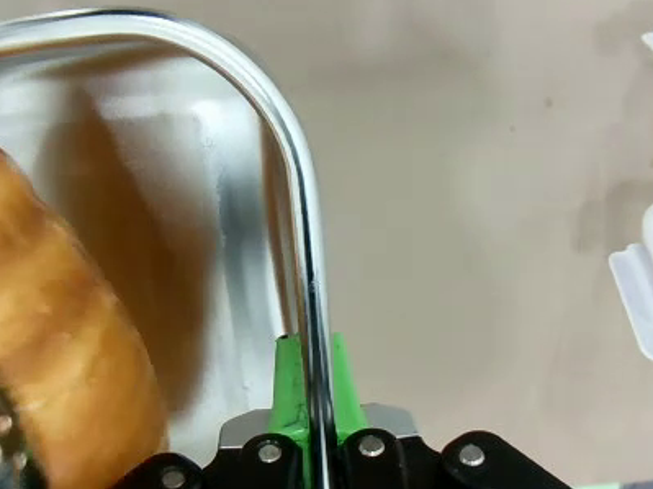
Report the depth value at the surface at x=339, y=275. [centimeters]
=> Around 36.5cm.
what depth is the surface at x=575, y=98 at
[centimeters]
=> Around 32.3cm.
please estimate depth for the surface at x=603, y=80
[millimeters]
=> Around 318mm.
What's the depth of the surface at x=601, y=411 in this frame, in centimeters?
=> Around 40.0cm.
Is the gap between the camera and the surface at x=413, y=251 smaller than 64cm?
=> Yes.
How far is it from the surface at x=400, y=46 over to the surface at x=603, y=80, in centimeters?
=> Around 12.4cm.
